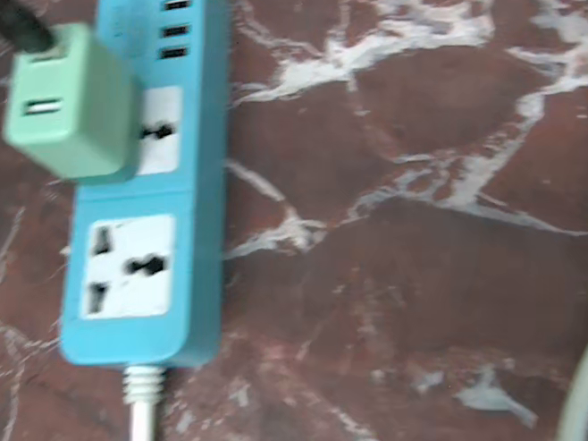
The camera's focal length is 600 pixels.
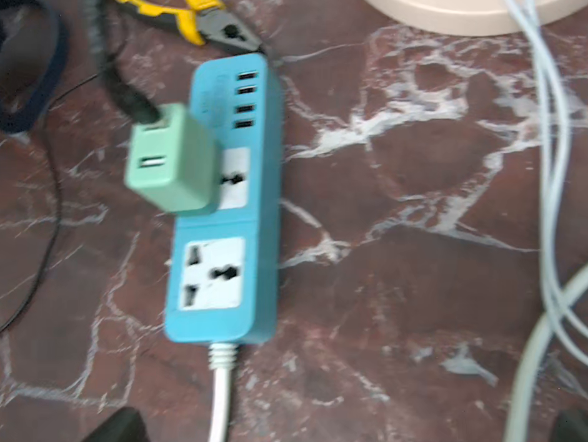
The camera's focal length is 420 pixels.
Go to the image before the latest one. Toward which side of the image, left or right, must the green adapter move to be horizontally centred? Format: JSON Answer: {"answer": "right"}
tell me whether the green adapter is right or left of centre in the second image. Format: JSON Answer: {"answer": "left"}
